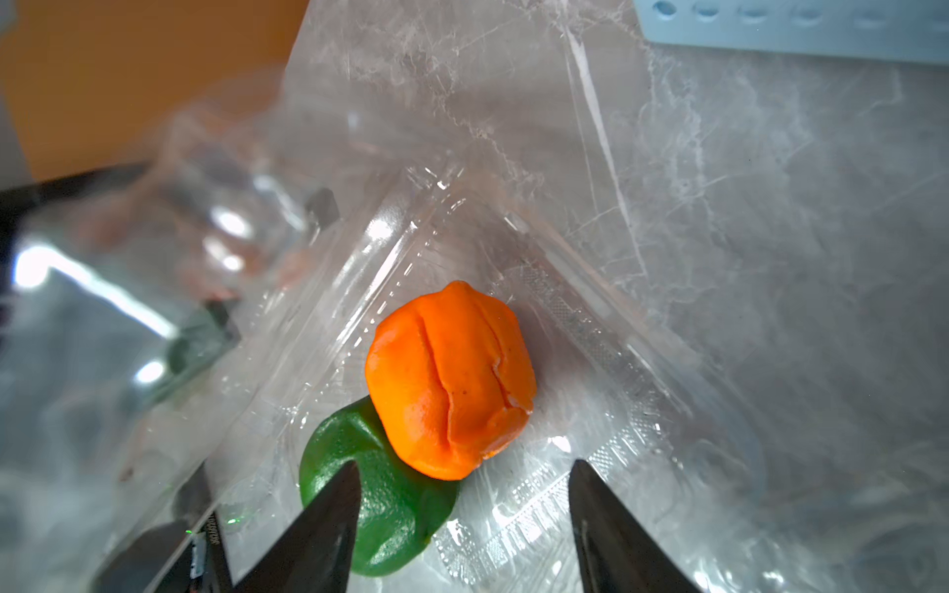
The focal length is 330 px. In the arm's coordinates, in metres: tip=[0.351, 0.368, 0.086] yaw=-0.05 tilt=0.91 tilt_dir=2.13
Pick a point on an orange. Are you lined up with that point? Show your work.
Orange: pixel (450, 373)
Going straight down, the gripper lands at: (560, 444)
Gap right in the picture ≈ -0.018 m
Gap up in the picture ≈ 0.028 m
Picture right, in the arm's axes = (cos(yaw), sin(yaw)) = (cos(-0.05), sin(-0.05)) = (0.999, -0.050)
Picture up, in the arm's axes = (-sin(yaw), cos(yaw)) = (0.050, 0.999)
Move = gap right × picture right + gap up × picture up = -0.018 × (0.999, -0.050) + 0.028 × (0.050, 0.999) = (-0.017, 0.029) m
Target = tip + move = (0.351, 0.368) + (-0.017, 0.029) = (0.334, 0.397) m
Length of the move = √((-0.017)² + 0.029²) = 0.034 m
Lined up (within 0.02 m)? 0.034 ≥ 0.02, so no
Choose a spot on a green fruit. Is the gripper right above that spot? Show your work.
Green fruit: pixel (407, 501)
Going straight down, the gripper lands at: (560, 444)
Gap right in the picture ≈ -0.045 m
Gap up in the picture ≈ -0.018 m
Picture right, in the arm's axes = (cos(yaw), sin(yaw)) = (cos(-0.05), sin(-0.05)) = (0.999, -0.050)
Picture up, in the arm's axes = (-sin(yaw), cos(yaw)) = (0.050, 0.999)
Move = gap right × picture right + gap up × picture up = -0.045 × (0.999, -0.050) + (-0.018) × (0.050, 0.999) = (-0.046, -0.016) m
Target = tip + move = (0.351, 0.368) + (-0.046, -0.016) = (0.305, 0.352) m
Length of the move = √((-0.046)² + (-0.016)²) = 0.049 m
Lined up (within 0.02 m)? 0.049 ≥ 0.02, so no
